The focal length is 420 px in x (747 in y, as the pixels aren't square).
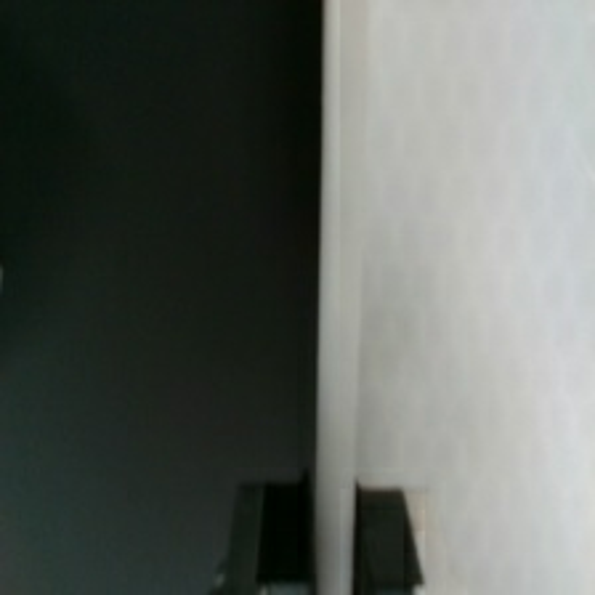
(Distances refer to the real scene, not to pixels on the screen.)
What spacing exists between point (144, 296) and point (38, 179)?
1.23 inches

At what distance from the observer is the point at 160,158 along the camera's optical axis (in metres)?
0.104

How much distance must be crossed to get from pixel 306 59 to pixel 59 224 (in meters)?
0.068

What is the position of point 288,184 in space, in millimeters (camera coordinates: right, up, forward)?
(-3, 15, 103)

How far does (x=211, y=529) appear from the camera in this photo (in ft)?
0.386

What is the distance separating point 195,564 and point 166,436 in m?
0.023

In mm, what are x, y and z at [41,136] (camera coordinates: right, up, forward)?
(-66, 22, 106)

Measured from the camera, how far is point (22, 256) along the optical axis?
0.111 metres

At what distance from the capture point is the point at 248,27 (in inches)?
3.88

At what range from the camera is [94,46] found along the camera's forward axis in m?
0.102

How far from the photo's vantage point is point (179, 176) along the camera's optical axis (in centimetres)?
10.5

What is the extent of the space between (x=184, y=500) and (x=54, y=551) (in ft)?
0.133

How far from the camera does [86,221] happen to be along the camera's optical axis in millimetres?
108

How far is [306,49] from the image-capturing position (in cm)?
9.9

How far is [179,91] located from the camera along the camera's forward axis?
102 millimetres

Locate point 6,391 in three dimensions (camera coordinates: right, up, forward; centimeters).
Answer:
(-8.1, -1.5, 11.5)

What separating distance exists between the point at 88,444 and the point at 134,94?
0.183ft

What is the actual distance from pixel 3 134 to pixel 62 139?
0.052 feet
